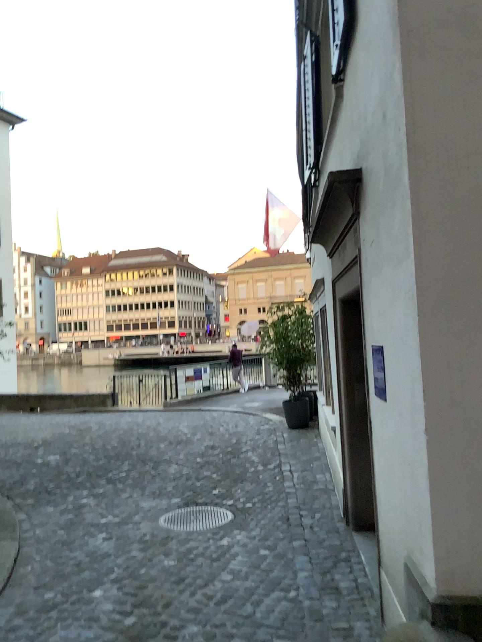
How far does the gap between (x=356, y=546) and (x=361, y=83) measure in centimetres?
338

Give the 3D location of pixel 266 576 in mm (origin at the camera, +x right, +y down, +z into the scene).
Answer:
(183, 1844, 3744)

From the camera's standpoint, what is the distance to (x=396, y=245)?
2.21m

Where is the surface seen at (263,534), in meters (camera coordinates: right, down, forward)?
(0.20, 1.86, 4.50)

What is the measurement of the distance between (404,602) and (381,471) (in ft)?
1.79

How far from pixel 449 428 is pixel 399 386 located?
0.38 m

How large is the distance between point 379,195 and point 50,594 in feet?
10.6

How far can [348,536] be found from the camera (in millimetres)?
4441

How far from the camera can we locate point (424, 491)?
214 centimetres

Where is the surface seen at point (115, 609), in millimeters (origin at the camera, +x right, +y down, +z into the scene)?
(-782, 1857, 3354)

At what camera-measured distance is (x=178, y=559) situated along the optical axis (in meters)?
4.05

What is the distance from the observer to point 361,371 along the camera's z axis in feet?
14.3

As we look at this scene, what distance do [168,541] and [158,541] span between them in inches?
3.2

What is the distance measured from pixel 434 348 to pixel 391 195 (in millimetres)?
686

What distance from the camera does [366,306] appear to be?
299 centimetres

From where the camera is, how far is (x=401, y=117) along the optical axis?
2.02m

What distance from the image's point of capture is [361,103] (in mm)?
2861

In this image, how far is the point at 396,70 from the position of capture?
6.71 feet
